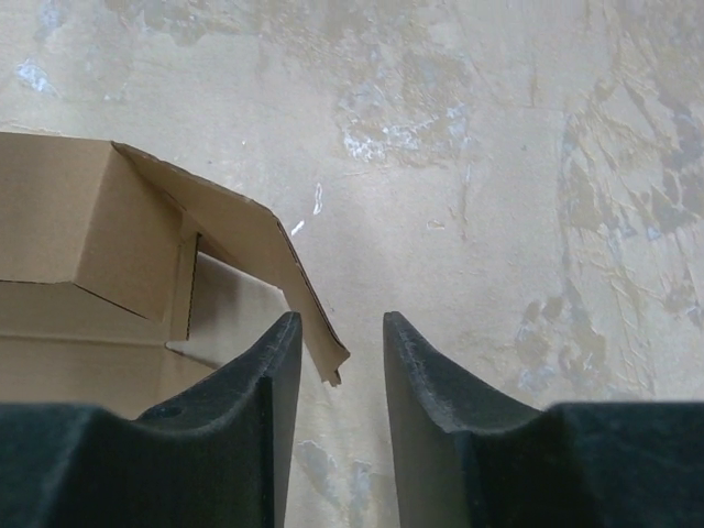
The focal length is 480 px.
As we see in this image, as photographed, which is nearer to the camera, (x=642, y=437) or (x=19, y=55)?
(x=642, y=437)

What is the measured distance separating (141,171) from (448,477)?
0.460ft

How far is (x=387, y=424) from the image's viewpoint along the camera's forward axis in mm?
229

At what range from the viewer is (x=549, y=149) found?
277 millimetres

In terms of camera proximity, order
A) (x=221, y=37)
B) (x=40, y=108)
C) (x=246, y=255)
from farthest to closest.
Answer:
1. (x=221, y=37)
2. (x=40, y=108)
3. (x=246, y=255)

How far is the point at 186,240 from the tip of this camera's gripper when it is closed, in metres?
0.078

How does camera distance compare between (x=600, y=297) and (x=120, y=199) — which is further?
(x=600, y=297)

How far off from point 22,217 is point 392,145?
181 millimetres

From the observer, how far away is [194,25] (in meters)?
0.266

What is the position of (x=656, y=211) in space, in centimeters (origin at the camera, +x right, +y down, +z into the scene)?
(17.6, -3.0, 27.6)

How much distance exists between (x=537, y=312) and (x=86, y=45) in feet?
0.921

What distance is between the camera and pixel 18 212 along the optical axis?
0.136 m

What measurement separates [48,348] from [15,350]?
14 mm

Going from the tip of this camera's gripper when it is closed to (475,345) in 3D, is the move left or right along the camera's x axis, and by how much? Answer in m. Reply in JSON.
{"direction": "right", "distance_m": 0.066}

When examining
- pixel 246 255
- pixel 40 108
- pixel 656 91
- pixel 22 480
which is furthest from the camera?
pixel 656 91

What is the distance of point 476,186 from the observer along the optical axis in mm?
265

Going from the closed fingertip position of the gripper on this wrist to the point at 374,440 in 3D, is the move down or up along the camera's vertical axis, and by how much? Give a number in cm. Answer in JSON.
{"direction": "down", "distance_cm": 6.7}

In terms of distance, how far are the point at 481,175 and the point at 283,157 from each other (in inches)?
4.30

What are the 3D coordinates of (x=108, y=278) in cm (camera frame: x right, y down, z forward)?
(-7.4, 0.4, 14.3)

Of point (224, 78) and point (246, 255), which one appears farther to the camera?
point (224, 78)

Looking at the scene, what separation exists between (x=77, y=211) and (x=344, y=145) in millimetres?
153

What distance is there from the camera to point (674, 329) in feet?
0.854

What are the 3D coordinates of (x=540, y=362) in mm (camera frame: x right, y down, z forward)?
(97, 51, 246)

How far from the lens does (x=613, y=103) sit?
0.290m

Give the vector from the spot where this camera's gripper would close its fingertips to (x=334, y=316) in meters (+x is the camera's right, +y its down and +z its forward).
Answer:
(-0.005, 0.008, 0.089)

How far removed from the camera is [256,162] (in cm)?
25.2

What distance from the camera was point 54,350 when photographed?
0.715 feet
